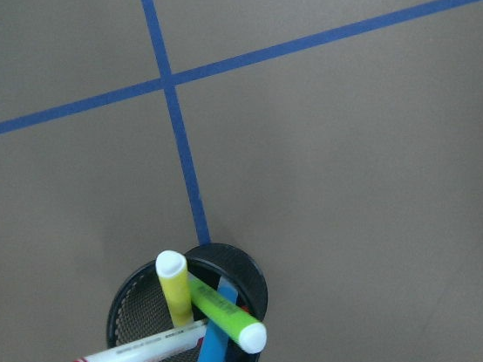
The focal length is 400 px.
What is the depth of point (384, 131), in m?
0.318
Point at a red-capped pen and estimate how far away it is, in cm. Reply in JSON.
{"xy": [138, 354], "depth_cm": 22.2}
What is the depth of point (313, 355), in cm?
31.0
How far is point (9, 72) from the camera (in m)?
0.357
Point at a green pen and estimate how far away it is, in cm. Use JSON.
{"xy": [224, 310], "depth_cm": 22.1}
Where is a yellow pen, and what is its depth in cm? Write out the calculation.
Pixel: (175, 289)
Endpoints: (162, 290), (188, 285)
Size in the image = √((188 - 162)² + (290 - 285)²) = 26 px
Actual size ≈ 1.5 cm
Depth = focal length × actual size / size in the image = 400 × 1.5 / 26 = 23.1 cm
